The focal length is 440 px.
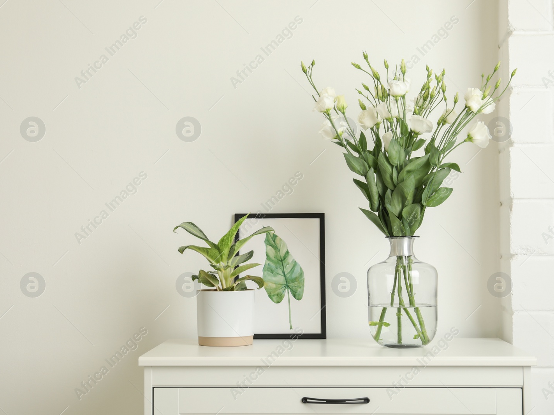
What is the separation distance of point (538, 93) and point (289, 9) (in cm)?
84

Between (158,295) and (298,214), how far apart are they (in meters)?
0.54

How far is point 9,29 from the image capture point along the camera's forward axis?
1.55m

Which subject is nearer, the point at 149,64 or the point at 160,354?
the point at 160,354

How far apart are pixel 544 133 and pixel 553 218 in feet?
0.86

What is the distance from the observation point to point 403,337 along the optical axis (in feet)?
3.92

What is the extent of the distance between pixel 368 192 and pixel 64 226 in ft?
3.35

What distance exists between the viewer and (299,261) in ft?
4.74

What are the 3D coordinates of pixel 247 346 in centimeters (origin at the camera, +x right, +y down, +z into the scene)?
(-9, 40, 127)

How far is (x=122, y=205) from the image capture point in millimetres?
1499

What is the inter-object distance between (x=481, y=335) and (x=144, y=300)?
43.6 inches

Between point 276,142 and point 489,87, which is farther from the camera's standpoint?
point 276,142

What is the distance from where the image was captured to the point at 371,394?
1101 millimetres

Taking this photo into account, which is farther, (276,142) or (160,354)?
(276,142)

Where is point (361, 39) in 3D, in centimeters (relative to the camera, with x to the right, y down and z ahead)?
(29, -57, 151)

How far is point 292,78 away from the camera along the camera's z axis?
4.97ft

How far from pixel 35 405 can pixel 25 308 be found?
319 millimetres

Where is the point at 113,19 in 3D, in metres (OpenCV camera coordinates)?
(-0.57, -0.66, 1.54)

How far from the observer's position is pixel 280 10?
1.53m

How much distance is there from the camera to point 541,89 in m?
1.38

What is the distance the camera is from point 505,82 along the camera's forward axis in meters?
1.41
